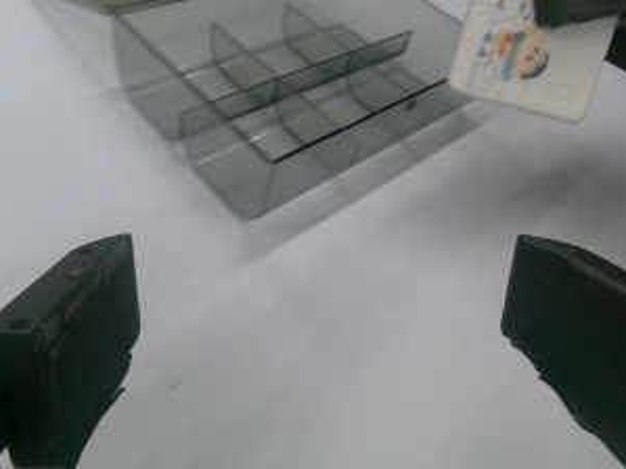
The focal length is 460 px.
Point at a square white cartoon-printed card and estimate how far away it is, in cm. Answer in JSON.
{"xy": [524, 65], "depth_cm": 18.2}
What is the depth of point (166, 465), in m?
0.148
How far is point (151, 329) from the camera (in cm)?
17.4
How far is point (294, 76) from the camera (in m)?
0.246
